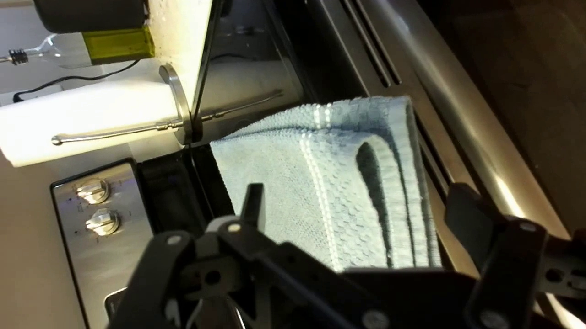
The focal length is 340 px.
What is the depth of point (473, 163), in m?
0.231
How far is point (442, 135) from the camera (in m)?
0.254
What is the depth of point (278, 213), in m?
0.359
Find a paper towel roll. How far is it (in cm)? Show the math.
Location: (111, 105)
Edges: (79, 87), (93, 149)
Apparent span = √((93 − 79)² + (149 − 87)²) = 64 px
Real span ≈ 11.4 cm
Depth = focal length × real span ÷ apparent span = 340 × 11.4 ÷ 64 = 60.6 cm
